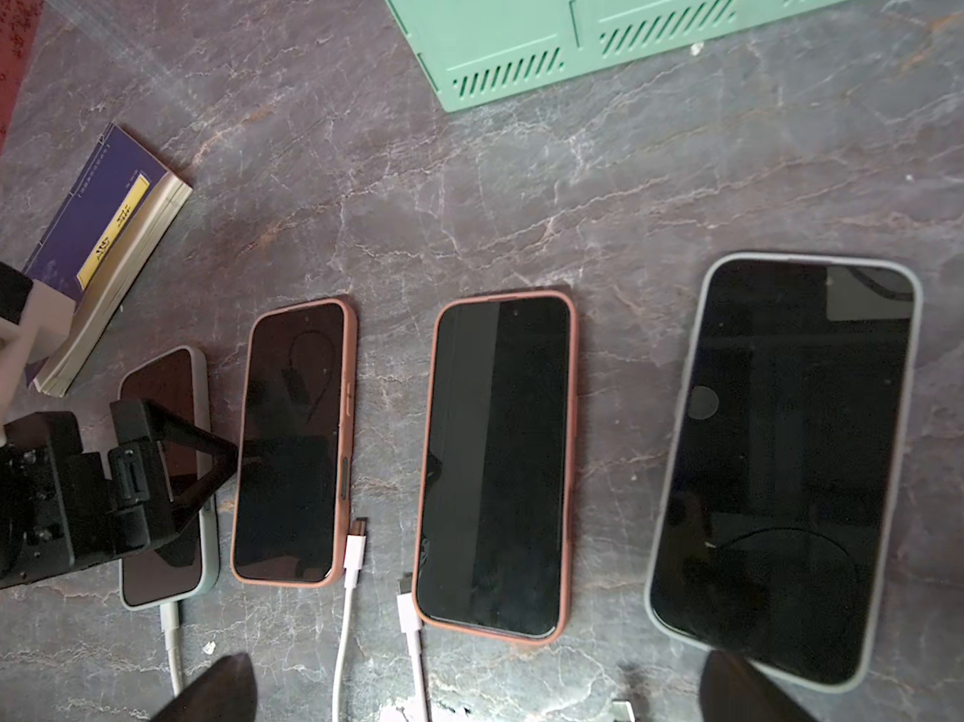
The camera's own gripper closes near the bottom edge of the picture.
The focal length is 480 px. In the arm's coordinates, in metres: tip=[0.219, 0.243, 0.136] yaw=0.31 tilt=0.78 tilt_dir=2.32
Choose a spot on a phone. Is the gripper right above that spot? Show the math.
Phone: pixel (785, 452)
Going straight down, the gripper lands at: (587, 602)
Offset right in the picture: about 0.080 m
Offset up in the picture: about 0.056 m
Picture right, in the arm's axes = (cos(yaw), sin(yaw)) = (cos(0.31), sin(0.31)) = (0.952, 0.305)
Picture up, in the arm's axes = (-sin(yaw), cos(yaw)) = (-0.305, 0.952)
Move = offset right * picture right + offset up * picture up = 0.080 * (0.952, 0.305) + 0.056 * (-0.305, 0.952) = (0.059, 0.078) m
New position = tip + move = (0.219, 0.243) + (0.059, 0.078) = (0.278, 0.321) m
Distance to move = sqrt(0.059^2 + 0.078^2) = 0.098 m
Lined up (within 0.02 m)? 0.098 >= 0.02, so no
